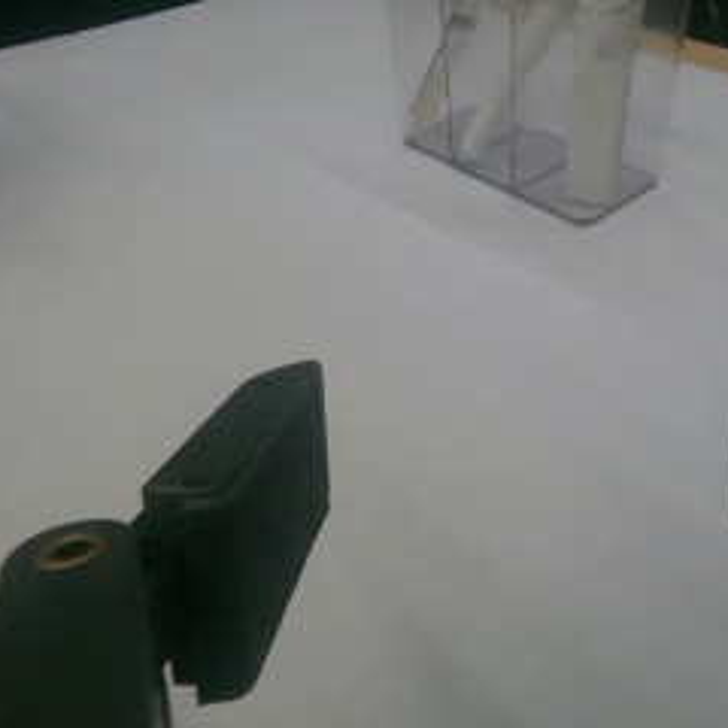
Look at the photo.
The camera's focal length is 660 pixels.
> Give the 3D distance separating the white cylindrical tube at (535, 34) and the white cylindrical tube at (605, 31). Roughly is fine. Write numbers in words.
three centimetres
